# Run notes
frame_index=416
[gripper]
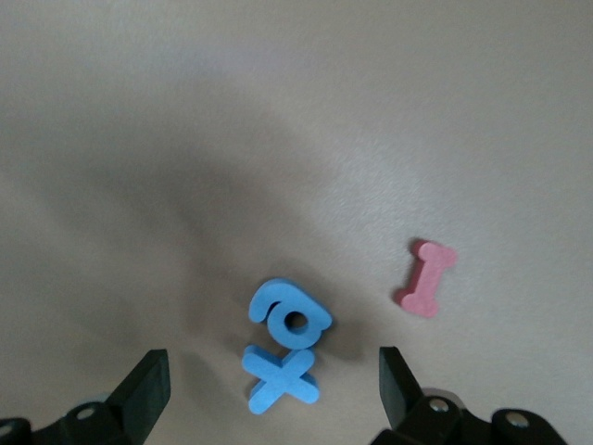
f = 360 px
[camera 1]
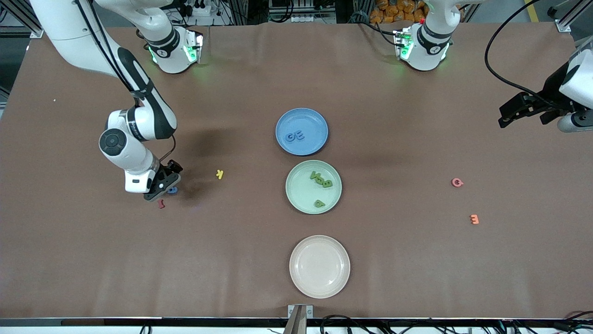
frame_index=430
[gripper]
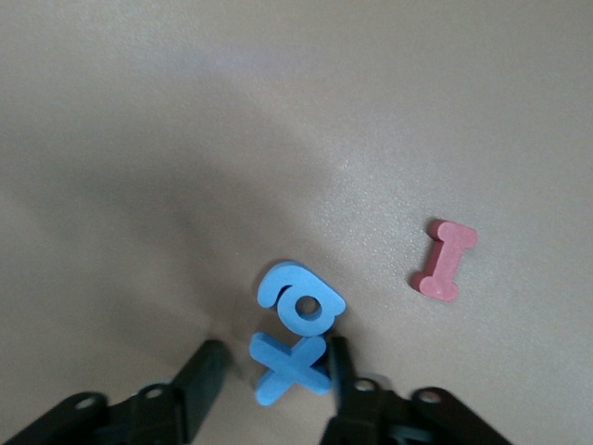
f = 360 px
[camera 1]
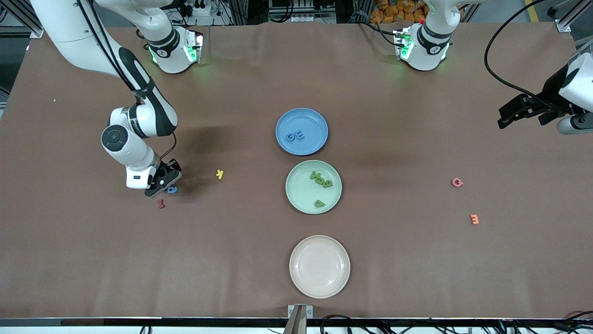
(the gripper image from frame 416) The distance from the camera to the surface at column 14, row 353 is 16 cm.
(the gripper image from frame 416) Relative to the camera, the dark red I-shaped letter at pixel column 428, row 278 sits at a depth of 16 cm.
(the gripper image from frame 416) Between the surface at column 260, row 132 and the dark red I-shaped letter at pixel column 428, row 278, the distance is 10 cm.
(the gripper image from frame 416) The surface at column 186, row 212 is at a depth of 16 cm.
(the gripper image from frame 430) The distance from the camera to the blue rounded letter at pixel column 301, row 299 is 15 cm.
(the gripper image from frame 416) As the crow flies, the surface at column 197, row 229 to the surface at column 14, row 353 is 10 cm.
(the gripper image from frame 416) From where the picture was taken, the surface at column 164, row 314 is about 16 cm away.
